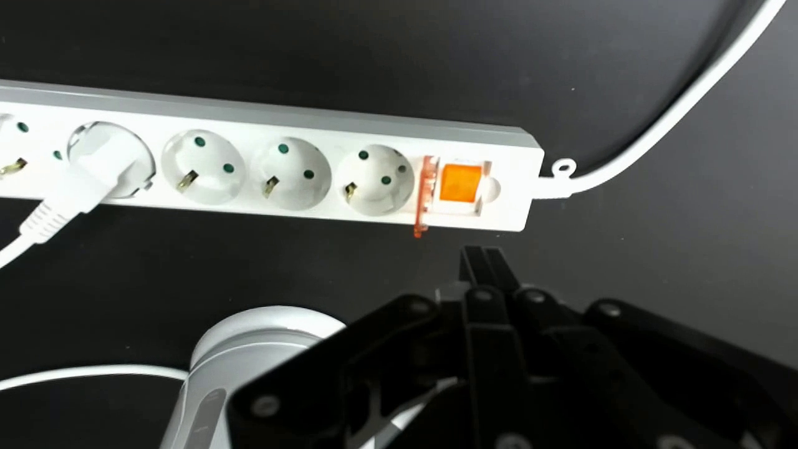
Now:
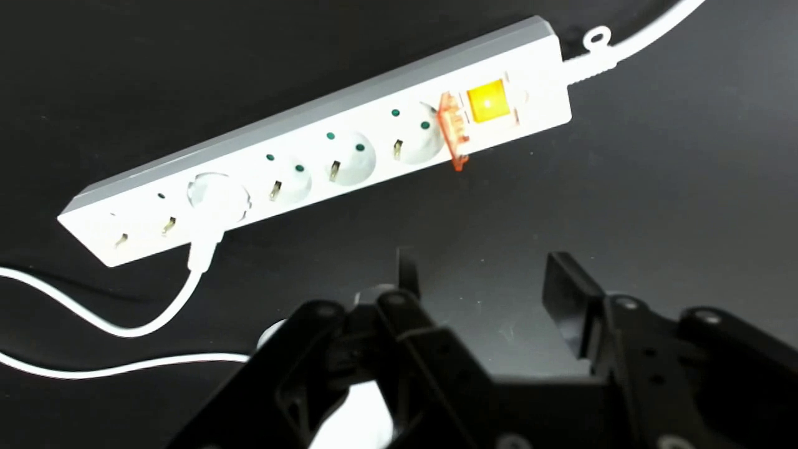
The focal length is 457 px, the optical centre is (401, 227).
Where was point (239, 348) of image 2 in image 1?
[167, 359]
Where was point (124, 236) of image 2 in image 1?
[29, 155]
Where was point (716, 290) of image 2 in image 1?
[750, 294]
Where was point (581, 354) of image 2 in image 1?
on the gripper
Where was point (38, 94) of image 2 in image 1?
out of view
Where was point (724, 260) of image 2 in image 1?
[763, 254]
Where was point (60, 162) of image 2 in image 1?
out of view
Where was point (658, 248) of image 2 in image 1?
[697, 233]
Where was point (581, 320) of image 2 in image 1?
on the gripper
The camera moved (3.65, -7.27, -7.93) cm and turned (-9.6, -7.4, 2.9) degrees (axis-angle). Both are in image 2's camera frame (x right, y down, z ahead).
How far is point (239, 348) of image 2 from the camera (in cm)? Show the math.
Match in image 1: (167, 359)
Lens distortion: small
Corrected for the turn = (167, 359) rotated by (9.6, 7.4, -2.9) degrees = (248, 284)
Parallax in y = 284 - 348 = -64 px
Pixels from centre = 284 - 227 = 57 px
Depth = (focal length * move down - pixels from centre * move ahead) / parallax = (457 * (-7.27) - 57 * (-7.93)) / (-64) = (-3322.39 - (-452.01)) / (-64) = -2870.38 / (-64) = 44.8 cm
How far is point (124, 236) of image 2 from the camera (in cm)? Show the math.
Match in image 1: (29, 155)
Lens distortion: small
Corrected for the turn = (29, 155) rotated by (9.6, 7.4, -2.9) degrees = (103, 101)
Parallax in y = 101 - 236 = -135 px
Pixels from centre = 101 - 227 = -126 px
Depth = (focal length * move down - pixels from centre * move ahead) / parallax = (457 * (-7.27) - (-126) * (-7.93)) / (-135) = (-3322.39 - 999.18) / (-135) = -4321.57 / (-135) = 32.0 cm
